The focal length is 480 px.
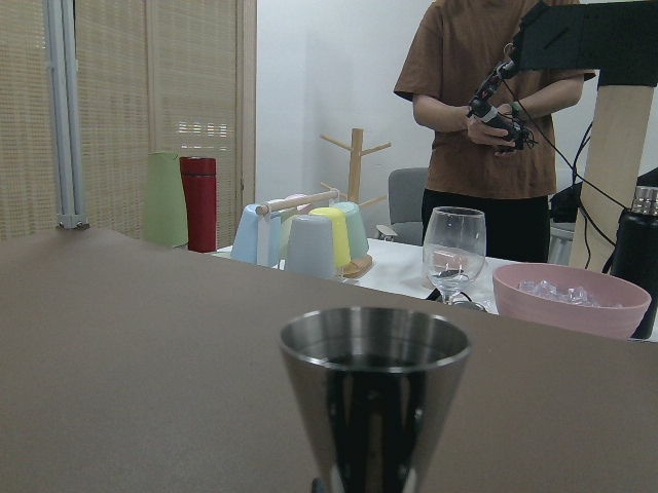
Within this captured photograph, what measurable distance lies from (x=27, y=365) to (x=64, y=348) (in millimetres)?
31

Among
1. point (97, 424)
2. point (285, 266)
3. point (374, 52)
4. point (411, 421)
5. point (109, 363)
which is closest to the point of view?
point (411, 421)

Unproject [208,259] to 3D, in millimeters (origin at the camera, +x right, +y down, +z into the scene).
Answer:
(-165, 14, 651)

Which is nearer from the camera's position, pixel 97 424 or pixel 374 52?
pixel 97 424

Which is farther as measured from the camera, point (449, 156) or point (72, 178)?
point (449, 156)

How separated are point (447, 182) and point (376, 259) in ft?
1.695

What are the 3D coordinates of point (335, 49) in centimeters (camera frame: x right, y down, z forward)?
(3.2, -105.2, 251.8)

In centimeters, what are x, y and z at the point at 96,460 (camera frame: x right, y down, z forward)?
(-12.7, 11.6, 26.0)

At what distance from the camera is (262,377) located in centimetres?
35.7

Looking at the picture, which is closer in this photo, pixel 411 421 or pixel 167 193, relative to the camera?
pixel 411 421

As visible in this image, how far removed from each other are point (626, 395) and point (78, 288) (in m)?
0.525

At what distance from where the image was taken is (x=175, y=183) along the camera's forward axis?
30.20 inches

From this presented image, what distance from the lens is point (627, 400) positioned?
1.144 ft

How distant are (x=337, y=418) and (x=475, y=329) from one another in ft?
1.102

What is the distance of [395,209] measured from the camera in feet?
7.191

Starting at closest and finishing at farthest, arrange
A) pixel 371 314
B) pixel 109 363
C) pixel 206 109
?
pixel 371 314, pixel 109 363, pixel 206 109

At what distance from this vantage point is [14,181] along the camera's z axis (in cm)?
115.7

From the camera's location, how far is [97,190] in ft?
4.483

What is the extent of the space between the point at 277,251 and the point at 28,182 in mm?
814

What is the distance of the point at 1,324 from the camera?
422 mm

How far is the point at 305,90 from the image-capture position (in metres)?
2.630

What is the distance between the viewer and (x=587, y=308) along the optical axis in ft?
1.852

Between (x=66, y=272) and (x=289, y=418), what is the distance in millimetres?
394
